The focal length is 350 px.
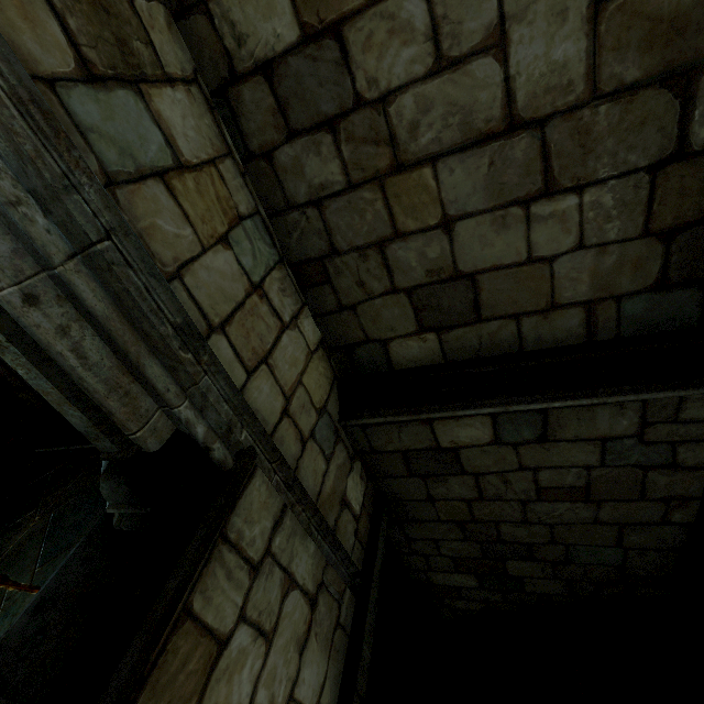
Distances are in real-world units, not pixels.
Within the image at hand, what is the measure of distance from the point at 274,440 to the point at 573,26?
2.53 m

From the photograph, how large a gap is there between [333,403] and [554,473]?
1.84m

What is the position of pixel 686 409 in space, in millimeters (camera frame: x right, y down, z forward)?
(2085, 360, 2191)

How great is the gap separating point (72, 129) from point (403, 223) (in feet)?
5.43

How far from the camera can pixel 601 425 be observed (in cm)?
240

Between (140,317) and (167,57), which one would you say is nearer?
(140,317)

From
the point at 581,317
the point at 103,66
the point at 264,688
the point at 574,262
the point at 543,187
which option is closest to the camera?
the point at 103,66

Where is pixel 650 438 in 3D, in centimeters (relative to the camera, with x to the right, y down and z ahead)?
(202, 58, 238)

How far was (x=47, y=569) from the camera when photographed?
108 inches

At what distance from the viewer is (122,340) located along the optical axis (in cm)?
137

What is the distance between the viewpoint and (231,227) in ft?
6.76

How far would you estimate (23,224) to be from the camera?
1.13 metres

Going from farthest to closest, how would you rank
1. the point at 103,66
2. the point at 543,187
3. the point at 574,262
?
1. the point at 574,262
2. the point at 543,187
3. the point at 103,66

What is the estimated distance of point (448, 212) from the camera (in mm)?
2148

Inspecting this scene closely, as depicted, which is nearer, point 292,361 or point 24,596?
point 292,361

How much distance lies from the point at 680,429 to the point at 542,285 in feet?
4.25

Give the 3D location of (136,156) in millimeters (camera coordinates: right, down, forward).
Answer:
(-938, -852, 1536)

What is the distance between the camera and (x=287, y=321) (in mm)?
2451

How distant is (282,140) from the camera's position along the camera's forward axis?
6.95 ft

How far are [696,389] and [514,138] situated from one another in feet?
5.95

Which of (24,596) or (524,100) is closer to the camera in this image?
(524,100)

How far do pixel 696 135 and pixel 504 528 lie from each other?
3.20 m

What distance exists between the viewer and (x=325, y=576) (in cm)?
240
